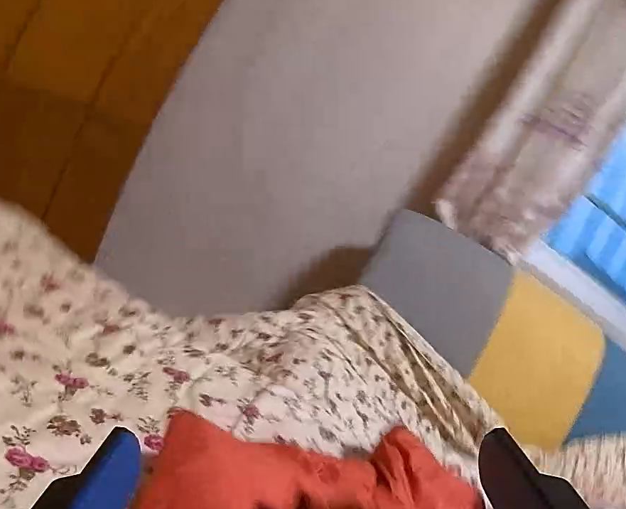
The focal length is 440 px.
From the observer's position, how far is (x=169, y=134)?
153.8 cm

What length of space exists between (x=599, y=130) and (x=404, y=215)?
719 millimetres

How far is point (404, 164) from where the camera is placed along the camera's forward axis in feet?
4.623

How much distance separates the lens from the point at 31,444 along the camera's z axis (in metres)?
0.210

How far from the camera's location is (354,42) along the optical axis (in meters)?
1.433

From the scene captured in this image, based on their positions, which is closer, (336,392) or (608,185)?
(336,392)

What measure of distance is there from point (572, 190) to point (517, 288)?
0.395 metres

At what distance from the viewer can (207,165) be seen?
1.516m

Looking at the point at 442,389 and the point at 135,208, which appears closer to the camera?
the point at 442,389

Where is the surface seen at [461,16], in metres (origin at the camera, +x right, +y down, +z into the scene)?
(0.528, -0.879, 1.364)

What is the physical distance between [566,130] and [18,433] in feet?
4.708

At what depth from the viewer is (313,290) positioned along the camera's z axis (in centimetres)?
146.3

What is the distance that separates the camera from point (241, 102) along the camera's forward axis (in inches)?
58.91

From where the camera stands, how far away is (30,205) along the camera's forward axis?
1096 millimetres

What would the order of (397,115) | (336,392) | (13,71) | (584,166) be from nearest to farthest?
(336,392) < (13,71) < (584,166) < (397,115)

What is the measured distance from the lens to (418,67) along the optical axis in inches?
54.99

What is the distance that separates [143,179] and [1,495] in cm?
152.6

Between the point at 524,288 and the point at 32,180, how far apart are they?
1427 mm

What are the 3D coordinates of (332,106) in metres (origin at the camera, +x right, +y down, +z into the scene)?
(0.067, -0.507, 1.447)

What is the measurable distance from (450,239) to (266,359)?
70.0 cm

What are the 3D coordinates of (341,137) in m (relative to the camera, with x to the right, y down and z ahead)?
(0.095, -0.395, 1.443)

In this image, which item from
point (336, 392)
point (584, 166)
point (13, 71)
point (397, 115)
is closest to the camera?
point (336, 392)
